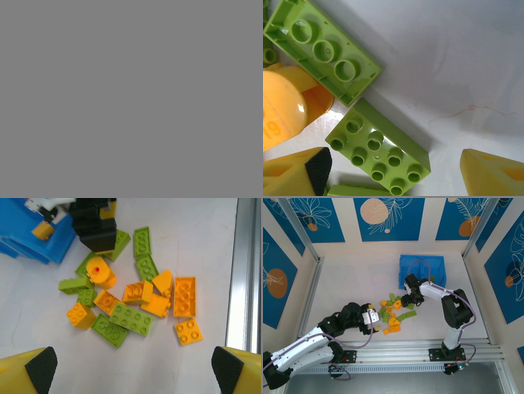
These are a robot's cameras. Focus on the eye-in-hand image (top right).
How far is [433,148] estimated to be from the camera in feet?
0.378

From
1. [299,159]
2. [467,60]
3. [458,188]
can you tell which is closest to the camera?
[299,159]

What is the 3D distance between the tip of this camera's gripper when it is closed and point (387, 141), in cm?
0.9

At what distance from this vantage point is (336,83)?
0.328 ft

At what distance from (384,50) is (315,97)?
0.049 metres

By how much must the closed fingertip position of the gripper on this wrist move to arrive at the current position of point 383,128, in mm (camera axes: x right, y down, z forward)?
(-7, -15, 5)

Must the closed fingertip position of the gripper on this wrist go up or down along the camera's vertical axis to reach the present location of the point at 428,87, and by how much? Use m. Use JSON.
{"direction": "up", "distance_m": 0.041}

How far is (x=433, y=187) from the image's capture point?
0.413 feet

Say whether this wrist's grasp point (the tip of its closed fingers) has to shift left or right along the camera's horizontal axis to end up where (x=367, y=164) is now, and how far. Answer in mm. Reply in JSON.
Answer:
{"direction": "left", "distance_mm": 17}

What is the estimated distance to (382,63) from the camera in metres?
0.101

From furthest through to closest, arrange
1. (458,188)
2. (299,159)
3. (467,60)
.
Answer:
(458,188), (467,60), (299,159)

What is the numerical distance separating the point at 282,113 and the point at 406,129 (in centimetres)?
7.5

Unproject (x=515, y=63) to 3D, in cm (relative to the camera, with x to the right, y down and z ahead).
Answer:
(7.2, -2.0, 9.2)

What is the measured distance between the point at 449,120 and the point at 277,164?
0.098m

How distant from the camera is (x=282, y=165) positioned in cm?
7.1

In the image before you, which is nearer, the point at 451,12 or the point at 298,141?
the point at 451,12

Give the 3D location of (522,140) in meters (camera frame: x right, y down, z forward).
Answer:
(0.087, 0.028, 0.106)

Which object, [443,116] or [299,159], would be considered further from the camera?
[443,116]

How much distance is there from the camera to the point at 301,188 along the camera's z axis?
0.222ft

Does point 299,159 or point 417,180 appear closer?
point 299,159

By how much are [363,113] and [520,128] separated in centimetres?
10.2

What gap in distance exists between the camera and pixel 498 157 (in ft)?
0.253

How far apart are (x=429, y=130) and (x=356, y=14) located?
0.087 metres

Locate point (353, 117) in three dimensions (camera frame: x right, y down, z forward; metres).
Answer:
(-0.023, 0.011, 0.094)

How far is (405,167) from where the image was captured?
0.100 metres

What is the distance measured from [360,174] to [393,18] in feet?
0.385

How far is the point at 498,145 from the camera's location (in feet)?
0.358
